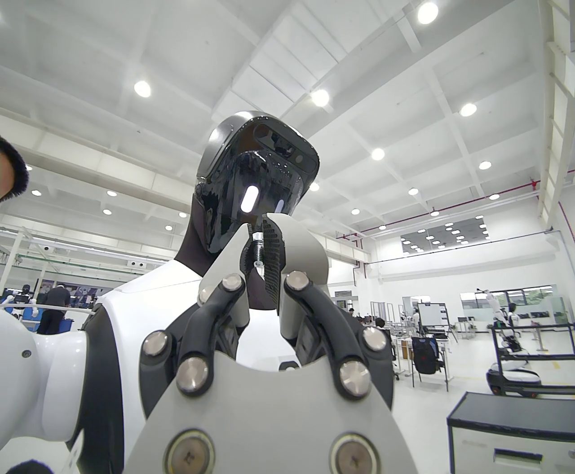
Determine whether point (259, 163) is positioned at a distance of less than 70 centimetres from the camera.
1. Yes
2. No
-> 1.
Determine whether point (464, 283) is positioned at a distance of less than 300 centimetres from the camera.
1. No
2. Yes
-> 1.
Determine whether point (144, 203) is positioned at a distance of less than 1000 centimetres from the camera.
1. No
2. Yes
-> 2.
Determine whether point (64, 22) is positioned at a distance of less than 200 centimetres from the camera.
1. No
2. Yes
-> 1.
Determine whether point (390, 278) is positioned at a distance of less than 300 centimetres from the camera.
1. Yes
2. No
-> 2.
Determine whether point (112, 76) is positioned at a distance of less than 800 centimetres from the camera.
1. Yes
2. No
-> 1.
